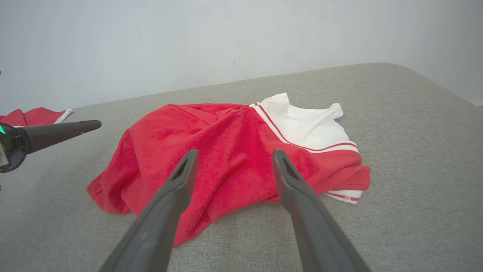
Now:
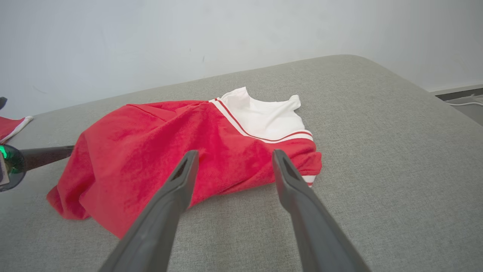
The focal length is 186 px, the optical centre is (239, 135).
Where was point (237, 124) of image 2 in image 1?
[277, 130]
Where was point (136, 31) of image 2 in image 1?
[172, 33]
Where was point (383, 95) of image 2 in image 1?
[430, 108]
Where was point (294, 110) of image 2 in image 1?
[335, 119]
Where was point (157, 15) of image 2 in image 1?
[193, 18]
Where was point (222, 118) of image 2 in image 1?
[262, 123]
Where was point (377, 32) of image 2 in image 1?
[418, 40]
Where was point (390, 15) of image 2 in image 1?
[433, 23]
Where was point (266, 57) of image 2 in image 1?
[297, 63]
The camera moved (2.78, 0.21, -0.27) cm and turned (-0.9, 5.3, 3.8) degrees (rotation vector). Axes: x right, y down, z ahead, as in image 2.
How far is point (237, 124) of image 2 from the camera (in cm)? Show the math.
Match in image 1: (277, 130)
Lens distortion: small
Corrected for the turn = (277, 130) rotated by (0.9, -5.3, -3.8) degrees = (259, 125)
Shift in x = 259 - 237 = 22 px
Pixels from centre = 259 - 239 = 20 px
Depth = (focal length * move right - pixels from centre * move ahead) / shift = (186 * 2.78 - 20 * (-0.27)) / 22 = (517.08 - (-5.4)) / 22 = 522.48 / 22 = 23.7 cm
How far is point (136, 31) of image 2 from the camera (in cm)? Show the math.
Match in image 1: (172, 33)
Lens distortion: small
Corrected for the turn = (172, 33) rotated by (0.9, -5.3, -3.8) degrees = (144, 30)
Shift in x = 144 - 136 = 8 px, too small to triangulate
Depth by eye ≈ 50.2 cm
